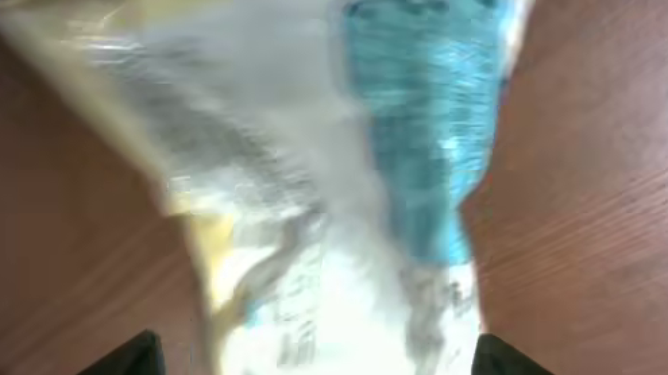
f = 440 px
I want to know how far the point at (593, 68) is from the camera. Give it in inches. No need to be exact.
5
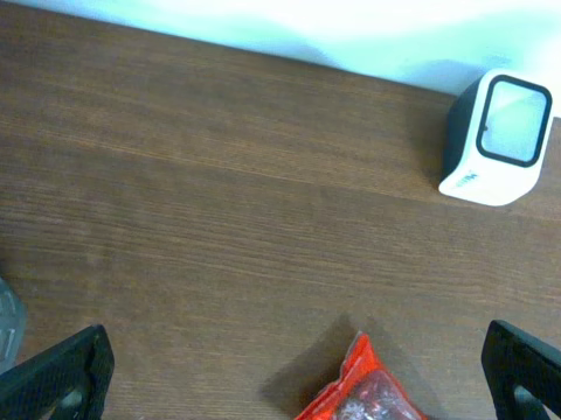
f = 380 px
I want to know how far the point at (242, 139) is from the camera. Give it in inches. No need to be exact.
16
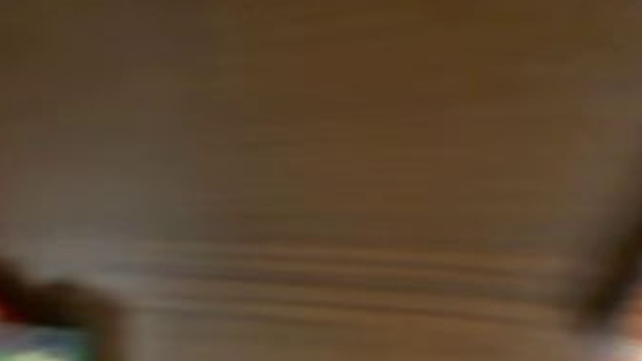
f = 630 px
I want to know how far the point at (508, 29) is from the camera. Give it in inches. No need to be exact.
8
